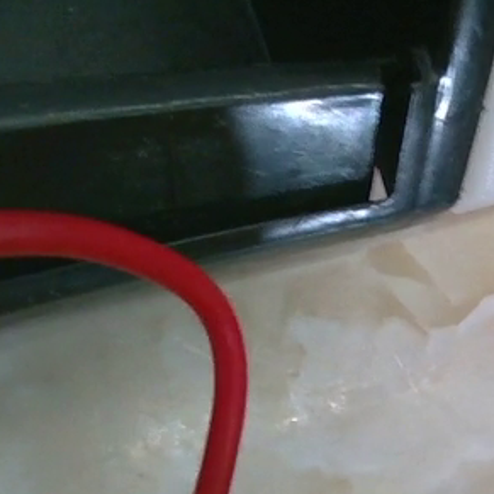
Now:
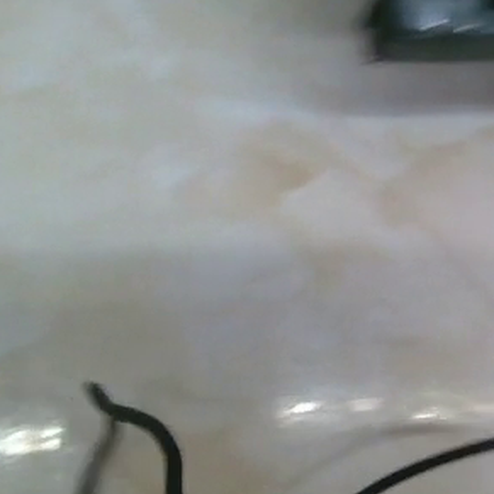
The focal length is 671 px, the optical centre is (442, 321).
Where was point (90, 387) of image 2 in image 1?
out of view
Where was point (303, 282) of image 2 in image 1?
out of view
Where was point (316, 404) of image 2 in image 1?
out of view
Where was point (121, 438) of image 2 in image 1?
out of view
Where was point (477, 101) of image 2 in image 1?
out of view
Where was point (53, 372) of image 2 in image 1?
out of view
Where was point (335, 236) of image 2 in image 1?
out of view
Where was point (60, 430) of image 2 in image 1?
out of view
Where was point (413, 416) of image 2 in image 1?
out of view
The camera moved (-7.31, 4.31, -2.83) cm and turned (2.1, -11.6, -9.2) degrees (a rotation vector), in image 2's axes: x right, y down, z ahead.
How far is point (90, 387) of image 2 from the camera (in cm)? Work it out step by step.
Match in image 1: out of view, so can't triangulate
Depth ≈ 10.3 cm
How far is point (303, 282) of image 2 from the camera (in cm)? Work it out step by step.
Match in image 1: out of view, so can't triangulate
Depth ≈ 11.7 cm
